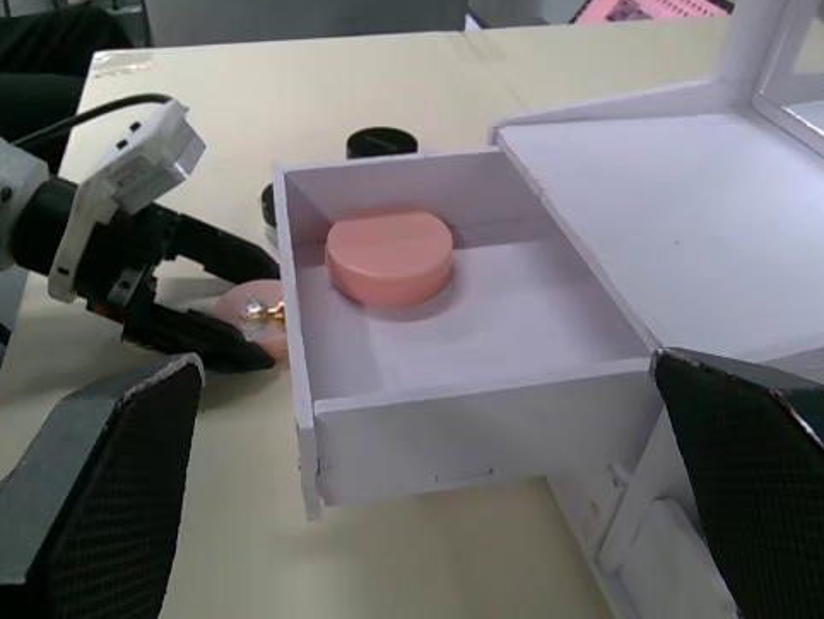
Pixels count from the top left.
Measure the width of the pink sponge seen at (392, 257) from the image.
[a] 0.082 metres [b] 0.031 metres [c] 0.019 metres [d] 0.050 metres
Answer:
d
What distance is the open drawer seen at (464, 356) from the camera at?
[a] 1.074 metres [b] 0.248 metres [c] 0.119 metres [d] 0.516 metres
Answer:
b
How far from the camera would you say the pink sponge seen at (392, 257) is?
[a] 0.271 metres [b] 0.133 metres
Answer:
a
